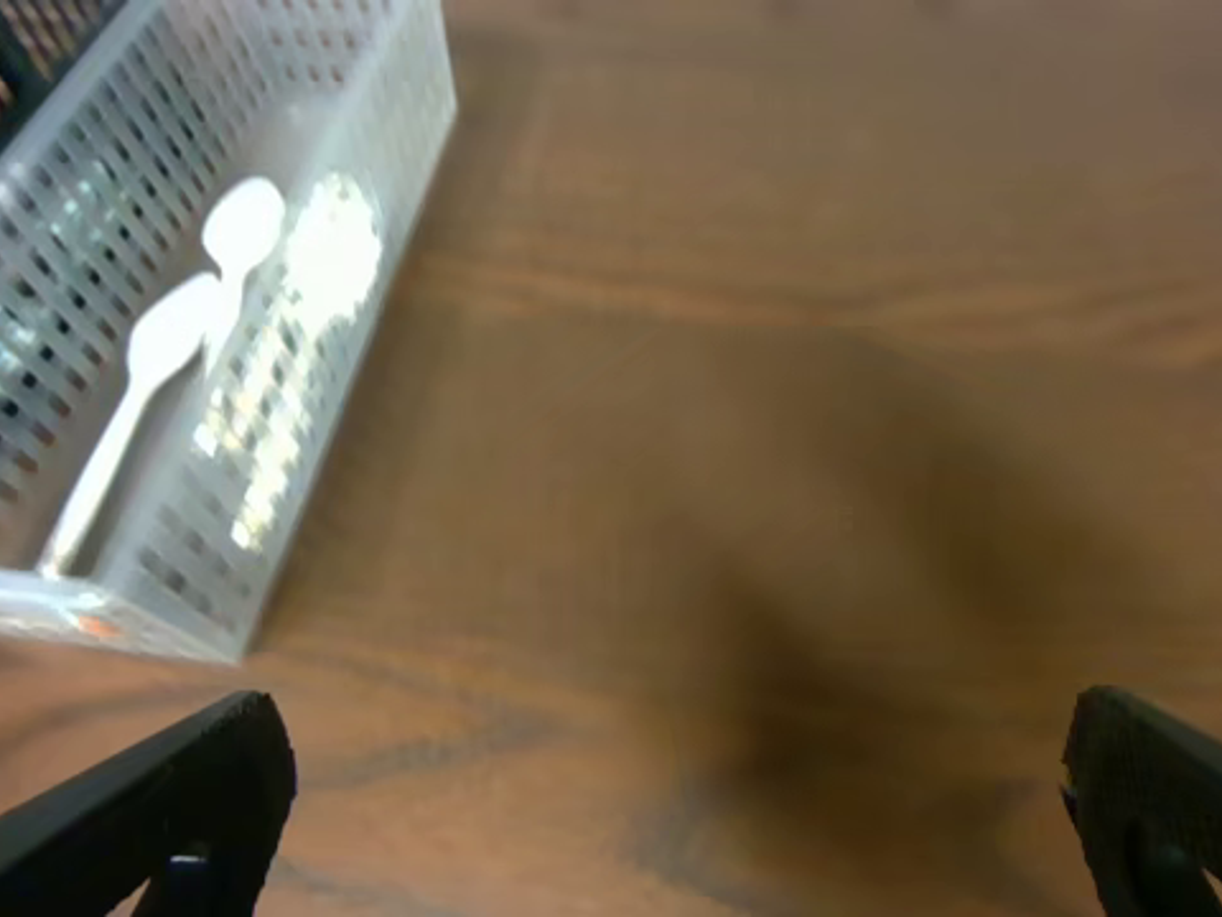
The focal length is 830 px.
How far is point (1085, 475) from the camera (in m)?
0.33
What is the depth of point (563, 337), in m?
0.37
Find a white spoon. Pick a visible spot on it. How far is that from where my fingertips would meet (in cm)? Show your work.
Where the fingertips would meet: at (660, 758), depth ~ 9.5 cm
White spoon: at (164, 345), depth ~ 36.2 cm
Forward = object depth - fingertip depth = 36.2 - 9.5 = 26.7 cm
Right of the fingertips ~ -22.0 cm
Down from the fingertips ~ -8.3 cm
Total distance = sqrt(forward**2 + right**2 + down**2) = sqrt(26.7**2 + (-22.0)**2 + (-8.3)**2) = 35.6 cm
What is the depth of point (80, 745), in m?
0.28
